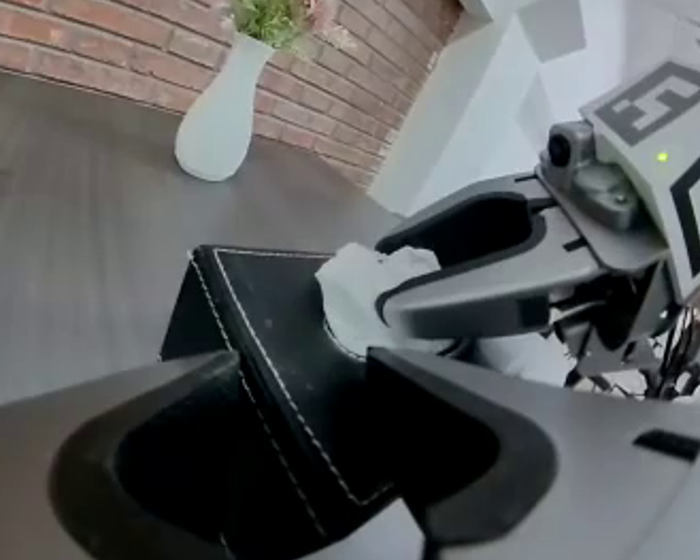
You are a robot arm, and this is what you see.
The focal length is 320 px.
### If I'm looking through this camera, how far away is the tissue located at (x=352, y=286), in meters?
0.149m.

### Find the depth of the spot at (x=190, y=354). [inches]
Maybe 5.7in.

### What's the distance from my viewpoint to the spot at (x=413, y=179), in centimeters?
Somewhere near 108.3cm.

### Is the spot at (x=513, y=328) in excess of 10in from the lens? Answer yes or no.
No.

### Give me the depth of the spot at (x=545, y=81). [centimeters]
Looks like 129.5cm.

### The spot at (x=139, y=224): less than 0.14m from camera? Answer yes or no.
No.

